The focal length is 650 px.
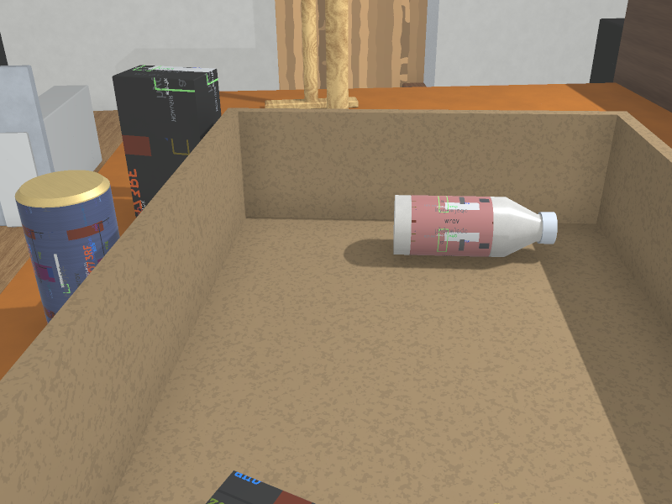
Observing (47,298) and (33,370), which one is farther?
(47,298)

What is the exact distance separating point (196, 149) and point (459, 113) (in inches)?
10.31

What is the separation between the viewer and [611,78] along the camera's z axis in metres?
2.208

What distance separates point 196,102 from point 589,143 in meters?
0.391

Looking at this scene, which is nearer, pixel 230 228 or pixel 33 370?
pixel 33 370

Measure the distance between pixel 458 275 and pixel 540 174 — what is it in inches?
6.24

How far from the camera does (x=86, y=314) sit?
330 mm

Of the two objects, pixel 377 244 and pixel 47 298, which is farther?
pixel 377 244

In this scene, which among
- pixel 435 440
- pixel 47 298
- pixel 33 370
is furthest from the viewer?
pixel 47 298

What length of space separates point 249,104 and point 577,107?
1.862 ft

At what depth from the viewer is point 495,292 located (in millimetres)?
563

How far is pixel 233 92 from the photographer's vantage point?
1.225m

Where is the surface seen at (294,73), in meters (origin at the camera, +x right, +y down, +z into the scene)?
(-0.134, -0.574, 2.085)

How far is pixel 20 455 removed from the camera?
0.271 m

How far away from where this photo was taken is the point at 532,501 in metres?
0.363

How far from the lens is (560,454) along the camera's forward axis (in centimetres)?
39.5

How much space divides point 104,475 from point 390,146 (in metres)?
0.425

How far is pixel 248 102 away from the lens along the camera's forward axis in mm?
1157

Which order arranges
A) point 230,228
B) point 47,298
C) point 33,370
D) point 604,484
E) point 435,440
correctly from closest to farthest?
point 33,370 → point 604,484 → point 435,440 → point 47,298 → point 230,228

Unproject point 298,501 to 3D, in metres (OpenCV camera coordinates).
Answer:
(-0.018, 0.123, 0.320)

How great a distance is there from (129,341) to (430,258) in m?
0.320

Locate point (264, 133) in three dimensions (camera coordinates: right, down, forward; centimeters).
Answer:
(-7.4, -12.2, 66.6)

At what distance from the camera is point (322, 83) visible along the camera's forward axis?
6.901 ft
